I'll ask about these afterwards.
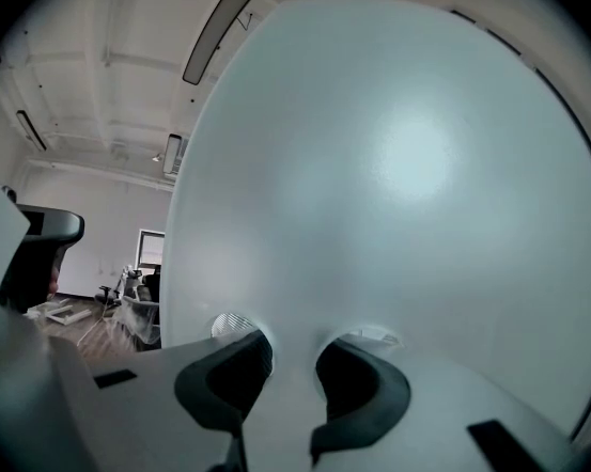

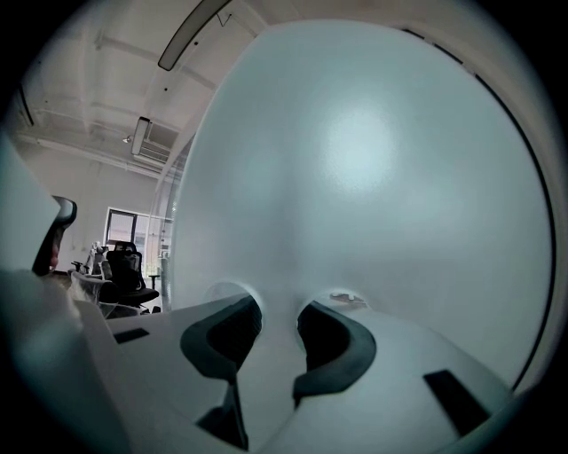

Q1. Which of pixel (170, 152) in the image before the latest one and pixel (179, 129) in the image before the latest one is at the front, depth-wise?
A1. pixel (170, 152) in the image before the latest one

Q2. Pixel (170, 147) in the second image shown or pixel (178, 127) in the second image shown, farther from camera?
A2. pixel (170, 147) in the second image shown

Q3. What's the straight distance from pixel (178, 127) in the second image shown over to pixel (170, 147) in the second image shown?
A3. approximately 0.67 meters

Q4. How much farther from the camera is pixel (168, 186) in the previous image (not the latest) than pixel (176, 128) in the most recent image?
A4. 1.03 meters

